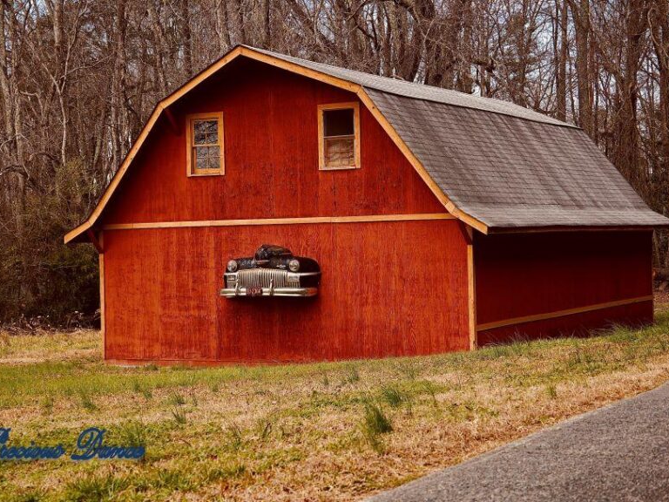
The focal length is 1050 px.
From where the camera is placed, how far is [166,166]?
813 inches

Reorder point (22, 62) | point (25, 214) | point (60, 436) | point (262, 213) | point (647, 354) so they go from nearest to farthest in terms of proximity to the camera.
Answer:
point (60, 436) → point (647, 354) → point (262, 213) → point (25, 214) → point (22, 62)

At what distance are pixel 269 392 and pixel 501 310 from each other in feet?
23.2

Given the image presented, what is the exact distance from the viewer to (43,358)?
21456mm

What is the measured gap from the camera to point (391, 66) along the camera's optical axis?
115 feet

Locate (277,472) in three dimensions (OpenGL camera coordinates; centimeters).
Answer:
(-41, -158, -752)

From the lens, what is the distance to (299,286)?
18742mm

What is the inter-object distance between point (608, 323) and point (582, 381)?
12.0m

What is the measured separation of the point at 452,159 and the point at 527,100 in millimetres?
21845

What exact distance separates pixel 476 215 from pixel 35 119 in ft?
84.4

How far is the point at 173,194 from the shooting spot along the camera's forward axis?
67.6ft

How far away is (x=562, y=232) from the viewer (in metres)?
20.7

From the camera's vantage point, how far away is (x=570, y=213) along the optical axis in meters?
20.4

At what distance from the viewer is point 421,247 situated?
18385 mm

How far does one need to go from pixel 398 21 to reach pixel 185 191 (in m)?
16.6

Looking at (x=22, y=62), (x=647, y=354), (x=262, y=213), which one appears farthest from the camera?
(x=22, y=62)

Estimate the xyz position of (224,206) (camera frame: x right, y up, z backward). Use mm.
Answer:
(-2111, 843, -20157)

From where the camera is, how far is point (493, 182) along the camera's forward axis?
758 inches

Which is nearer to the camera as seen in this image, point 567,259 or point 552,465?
point 552,465

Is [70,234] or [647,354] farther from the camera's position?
[70,234]

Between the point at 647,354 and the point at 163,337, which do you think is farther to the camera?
the point at 163,337

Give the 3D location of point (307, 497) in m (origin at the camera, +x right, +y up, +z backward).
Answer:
(-0.18, -1.63, -6.96)

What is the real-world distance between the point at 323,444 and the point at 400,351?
1020 centimetres
